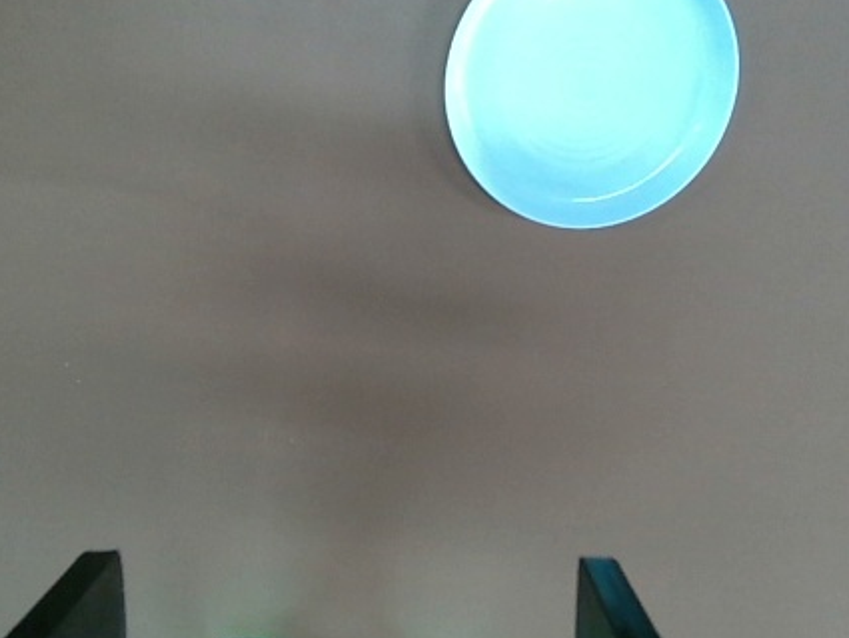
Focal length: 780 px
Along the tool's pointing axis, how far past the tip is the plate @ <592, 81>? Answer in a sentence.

In the gripper's forward direction, the gap from the tips to the plate @ <592, 81> measures 359 mm.

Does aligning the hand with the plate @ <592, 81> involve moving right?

yes

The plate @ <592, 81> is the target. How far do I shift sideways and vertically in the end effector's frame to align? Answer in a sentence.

The gripper should go 134 mm to the right and 159 mm up.

